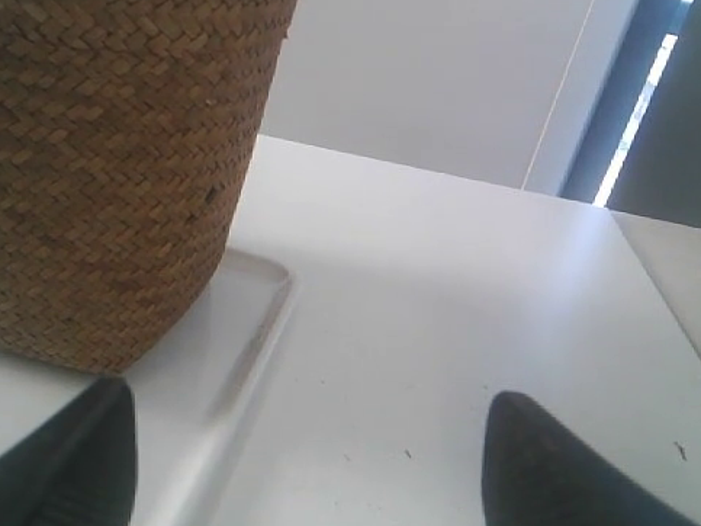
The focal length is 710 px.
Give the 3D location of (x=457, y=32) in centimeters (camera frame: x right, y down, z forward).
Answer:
(15.8, -34.0, 106.3)

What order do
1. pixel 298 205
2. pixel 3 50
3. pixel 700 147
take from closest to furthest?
pixel 3 50
pixel 298 205
pixel 700 147

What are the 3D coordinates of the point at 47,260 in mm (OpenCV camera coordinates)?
(-141, -1, 327)

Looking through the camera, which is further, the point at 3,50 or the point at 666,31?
the point at 666,31

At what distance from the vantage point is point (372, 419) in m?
0.400

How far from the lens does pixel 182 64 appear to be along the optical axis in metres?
0.291

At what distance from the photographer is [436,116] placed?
3.711ft

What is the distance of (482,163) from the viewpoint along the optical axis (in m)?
1.198

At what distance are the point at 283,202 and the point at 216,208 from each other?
0.249 metres

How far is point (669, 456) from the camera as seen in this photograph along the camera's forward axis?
429mm

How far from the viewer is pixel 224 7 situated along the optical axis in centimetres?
28.6

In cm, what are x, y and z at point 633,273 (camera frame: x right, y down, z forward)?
(24.7, 0.9, 64.4)

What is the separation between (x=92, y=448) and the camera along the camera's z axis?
94 mm

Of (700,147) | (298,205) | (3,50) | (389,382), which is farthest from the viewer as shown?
(700,147)

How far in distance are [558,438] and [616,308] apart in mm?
515

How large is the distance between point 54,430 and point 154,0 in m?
0.214

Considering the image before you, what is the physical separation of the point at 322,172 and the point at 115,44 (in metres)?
0.439

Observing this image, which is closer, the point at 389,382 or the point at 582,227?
the point at 389,382

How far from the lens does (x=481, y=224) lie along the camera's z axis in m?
0.671

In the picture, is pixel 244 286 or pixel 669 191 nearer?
pixel 244 286

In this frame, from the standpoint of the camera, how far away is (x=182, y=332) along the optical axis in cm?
43.1

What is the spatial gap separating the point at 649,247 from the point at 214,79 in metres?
0.531

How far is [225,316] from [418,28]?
2.362 feet
